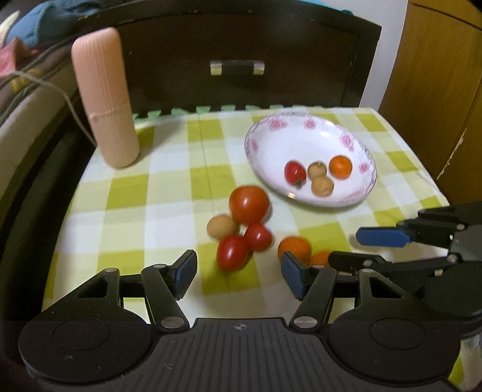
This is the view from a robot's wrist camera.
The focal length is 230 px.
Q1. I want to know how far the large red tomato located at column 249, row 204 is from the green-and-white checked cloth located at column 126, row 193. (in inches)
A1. 6.3 inches.

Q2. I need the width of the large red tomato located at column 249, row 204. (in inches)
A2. 1.6 inches.

